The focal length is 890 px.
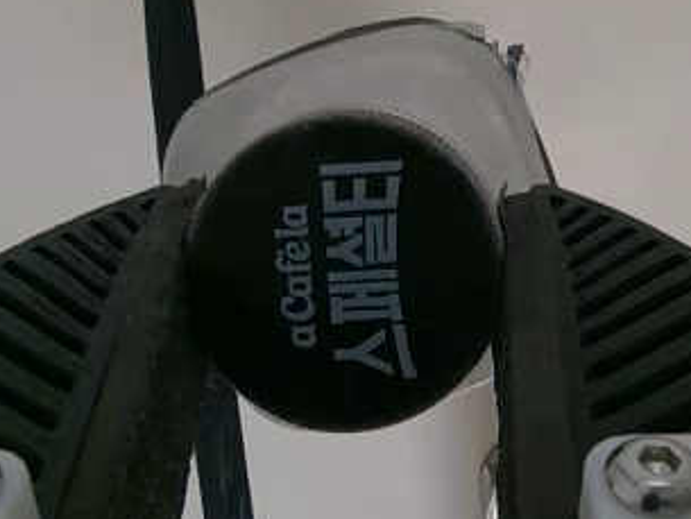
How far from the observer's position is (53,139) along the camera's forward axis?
343mm

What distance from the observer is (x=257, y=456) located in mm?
347

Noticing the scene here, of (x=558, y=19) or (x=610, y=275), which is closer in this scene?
(x=610, y=275)

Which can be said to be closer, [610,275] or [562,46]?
[610,275]

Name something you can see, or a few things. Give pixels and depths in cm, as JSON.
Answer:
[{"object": "black cap", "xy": [345, 286], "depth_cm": 10.8}]

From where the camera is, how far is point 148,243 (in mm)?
109

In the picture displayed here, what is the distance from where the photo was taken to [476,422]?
0.34 metres

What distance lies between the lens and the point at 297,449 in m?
0.35

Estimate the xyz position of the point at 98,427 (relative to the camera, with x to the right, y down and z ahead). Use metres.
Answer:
(-0.021, 0.014, 0.081)

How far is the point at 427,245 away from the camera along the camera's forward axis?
0.345 ft

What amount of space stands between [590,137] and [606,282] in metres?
0.25

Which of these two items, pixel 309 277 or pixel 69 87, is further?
pixel 69 87

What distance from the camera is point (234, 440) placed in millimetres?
347

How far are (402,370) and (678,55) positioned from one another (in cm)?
27.0

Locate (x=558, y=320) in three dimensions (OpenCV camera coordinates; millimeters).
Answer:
(22, 6, 90)

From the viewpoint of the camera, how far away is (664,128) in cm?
33.4

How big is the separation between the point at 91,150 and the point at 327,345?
256mm

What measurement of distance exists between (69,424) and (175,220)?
1.52 inches
